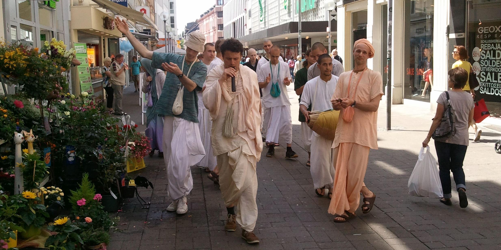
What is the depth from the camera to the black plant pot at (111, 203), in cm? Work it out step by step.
Opposite edges: (101, 203), (118, 203)
Actual size parallel to the image plane: about 19.3 cm
Size in the image = 118 - 101 = 17 px
Focal length: about 510 px
Depth = focal length * actual size / size in the image = 510 * 19.3 / 17 = 579.0 cm
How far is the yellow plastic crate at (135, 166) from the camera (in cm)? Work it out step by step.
Opposite edges: (126, 166), (145, 166)
Actual size parallel to the image plane: about 29.6 cm
Size in the image = 145 - 126 = 19 px
Depth = focal length * actual size / size in the image = 510 * 29.6 / 19 = 794.5 cm
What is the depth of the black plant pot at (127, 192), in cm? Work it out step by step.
Opposite edges: (120, 188), (136, 188)
Actual size parallel to the image plane: about 18.1 cm
Size in the image = 136 - 120 = 16 px
Depth = focal length * actual size / size in the image = 510 * 18.1 / 16 = 576.9 cm
